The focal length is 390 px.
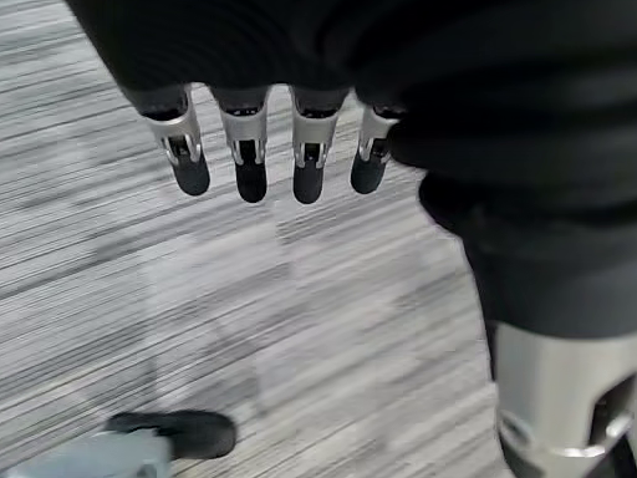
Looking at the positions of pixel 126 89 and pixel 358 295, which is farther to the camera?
pixel 358 295

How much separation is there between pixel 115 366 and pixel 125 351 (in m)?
0.03

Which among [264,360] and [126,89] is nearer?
[126,89]

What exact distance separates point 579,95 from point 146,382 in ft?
2.00

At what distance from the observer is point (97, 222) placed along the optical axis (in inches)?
21.16

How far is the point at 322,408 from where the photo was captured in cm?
60.4

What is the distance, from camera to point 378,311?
0.63m

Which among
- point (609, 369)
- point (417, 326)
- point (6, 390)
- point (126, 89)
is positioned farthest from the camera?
point (417, 326)

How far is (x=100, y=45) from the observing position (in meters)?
0.08

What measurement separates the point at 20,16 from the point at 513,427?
709 millimetres

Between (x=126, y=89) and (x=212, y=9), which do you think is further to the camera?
(x=126, y=89)

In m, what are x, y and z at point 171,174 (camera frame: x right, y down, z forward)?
(-0.212, -0.090, 0.567)

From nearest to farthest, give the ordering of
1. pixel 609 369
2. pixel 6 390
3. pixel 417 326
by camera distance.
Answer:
pixel 609 369 → pixel 6 390 → pixel 417 326

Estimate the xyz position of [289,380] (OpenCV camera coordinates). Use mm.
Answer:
(-46, 223, 592)

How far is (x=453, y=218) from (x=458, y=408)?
0.71 metres

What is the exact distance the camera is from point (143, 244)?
55.0 centimetres

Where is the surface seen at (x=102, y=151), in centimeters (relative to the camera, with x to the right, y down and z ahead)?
(-29.8, -11.9, 54.6)

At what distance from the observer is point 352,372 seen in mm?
619

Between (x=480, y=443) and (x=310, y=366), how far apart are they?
35.1cm

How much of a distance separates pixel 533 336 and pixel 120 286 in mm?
573

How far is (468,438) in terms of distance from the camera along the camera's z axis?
66.7 cm

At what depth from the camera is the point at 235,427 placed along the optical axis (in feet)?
1.86

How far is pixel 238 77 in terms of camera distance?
8.3 cm
